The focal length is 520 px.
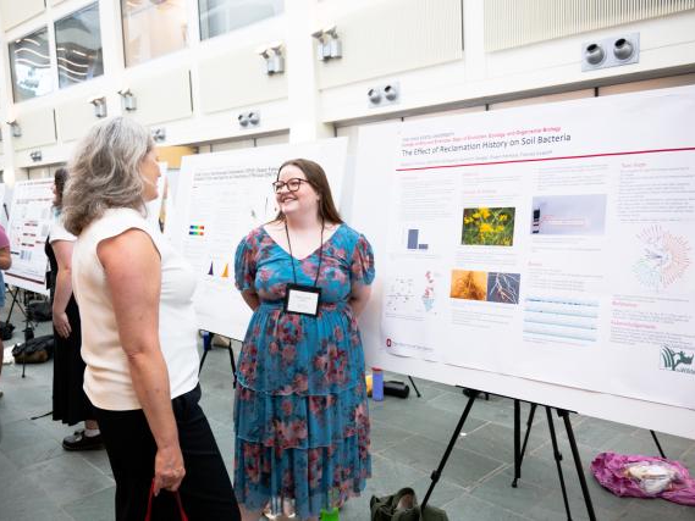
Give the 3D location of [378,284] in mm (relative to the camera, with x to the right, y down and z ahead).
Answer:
(127, 102, 2170)

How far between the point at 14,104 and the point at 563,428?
509 inches

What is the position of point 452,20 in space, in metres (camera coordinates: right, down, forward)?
(1.02, -2.34, 5.09)

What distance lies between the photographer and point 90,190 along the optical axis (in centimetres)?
128

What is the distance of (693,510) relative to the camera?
2.41 metres

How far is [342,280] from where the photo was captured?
6.40 ft

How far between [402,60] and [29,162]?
944 cm

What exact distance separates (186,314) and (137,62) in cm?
883

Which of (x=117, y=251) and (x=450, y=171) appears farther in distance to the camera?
(x=450, y=171)

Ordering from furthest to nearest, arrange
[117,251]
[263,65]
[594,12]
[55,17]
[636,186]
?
1. [55,17]
2. [263,65]
3. [594,12]
4. [636,186]
5. [117,251]

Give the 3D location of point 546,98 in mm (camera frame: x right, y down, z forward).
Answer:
(1842, -1503, 4838)

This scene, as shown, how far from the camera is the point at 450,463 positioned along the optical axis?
2940mm

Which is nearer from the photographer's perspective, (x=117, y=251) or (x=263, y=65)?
(x=117, y=251)

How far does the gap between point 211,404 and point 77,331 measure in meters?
1.26

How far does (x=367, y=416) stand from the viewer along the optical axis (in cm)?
206

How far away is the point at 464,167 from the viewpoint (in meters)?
1.94

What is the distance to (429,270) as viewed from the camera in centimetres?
201

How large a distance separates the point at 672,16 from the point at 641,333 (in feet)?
11.5

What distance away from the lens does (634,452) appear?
3.03 metres

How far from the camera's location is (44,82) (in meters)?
10.8

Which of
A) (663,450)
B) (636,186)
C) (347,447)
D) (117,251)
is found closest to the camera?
(117,251)

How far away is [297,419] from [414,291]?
0.66m

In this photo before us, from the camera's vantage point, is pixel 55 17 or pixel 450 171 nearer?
pixel 450 171
